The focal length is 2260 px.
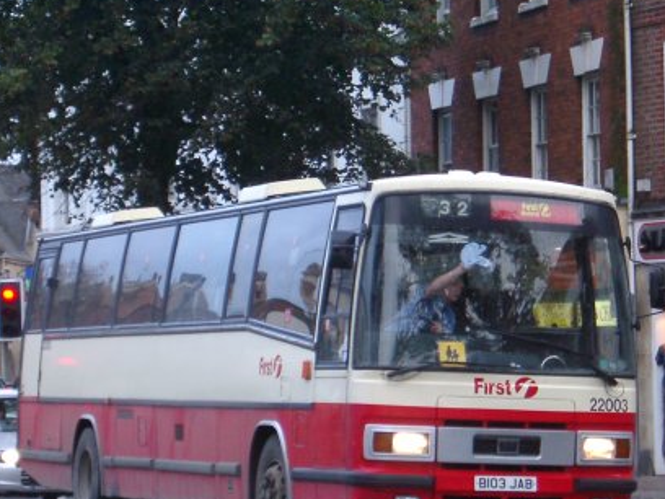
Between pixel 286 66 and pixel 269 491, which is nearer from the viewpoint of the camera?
pixel 269 491

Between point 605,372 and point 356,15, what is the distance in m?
15.6

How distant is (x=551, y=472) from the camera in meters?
19.1

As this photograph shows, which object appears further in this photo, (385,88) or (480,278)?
(385,88)

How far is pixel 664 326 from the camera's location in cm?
3442

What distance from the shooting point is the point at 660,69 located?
111ft

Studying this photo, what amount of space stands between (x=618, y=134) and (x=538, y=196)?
15.1m

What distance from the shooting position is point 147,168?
1437 inches

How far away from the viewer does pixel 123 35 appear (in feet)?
111

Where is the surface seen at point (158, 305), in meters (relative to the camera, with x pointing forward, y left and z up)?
(23.86, 1.83, -0.59)

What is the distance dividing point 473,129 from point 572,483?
20.4 metres

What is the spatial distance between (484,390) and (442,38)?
57.2 feet

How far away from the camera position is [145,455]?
23711 mm

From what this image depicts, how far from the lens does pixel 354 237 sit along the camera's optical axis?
19024 millimetres

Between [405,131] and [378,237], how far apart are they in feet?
77.3

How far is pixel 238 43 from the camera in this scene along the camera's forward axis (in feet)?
115

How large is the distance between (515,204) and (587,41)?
16.3m

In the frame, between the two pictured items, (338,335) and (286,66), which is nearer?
(338,335)

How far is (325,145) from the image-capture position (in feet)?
120

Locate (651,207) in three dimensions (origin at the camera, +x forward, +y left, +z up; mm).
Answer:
(34105, -4795, 625)

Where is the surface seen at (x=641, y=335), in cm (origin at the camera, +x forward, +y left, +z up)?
(3473, -474, -131)
